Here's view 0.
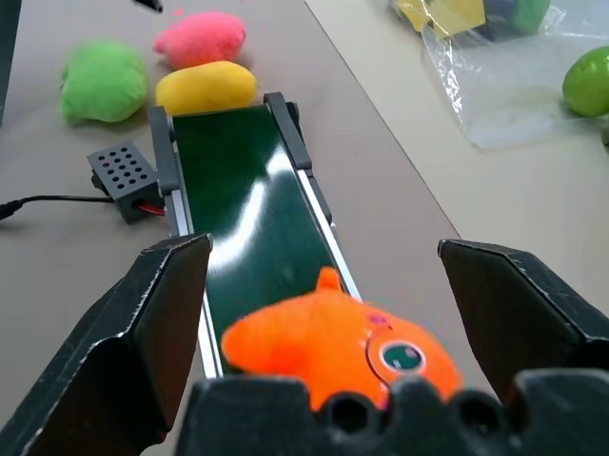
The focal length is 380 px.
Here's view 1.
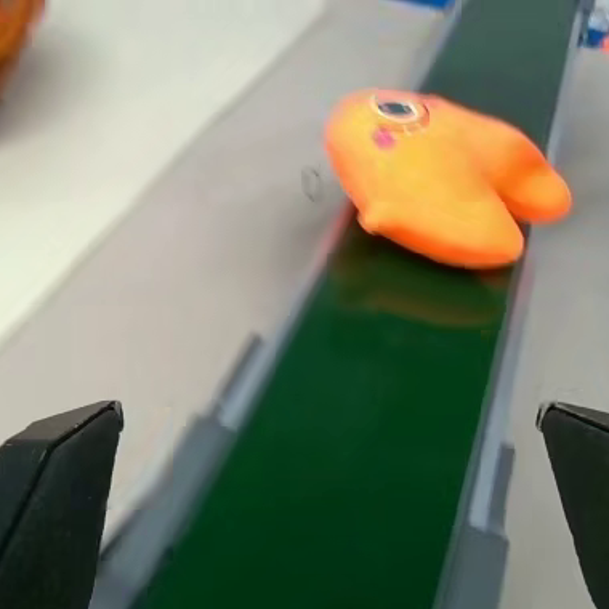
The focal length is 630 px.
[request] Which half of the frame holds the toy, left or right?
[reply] right
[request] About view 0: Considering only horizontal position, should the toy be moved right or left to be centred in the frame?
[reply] right
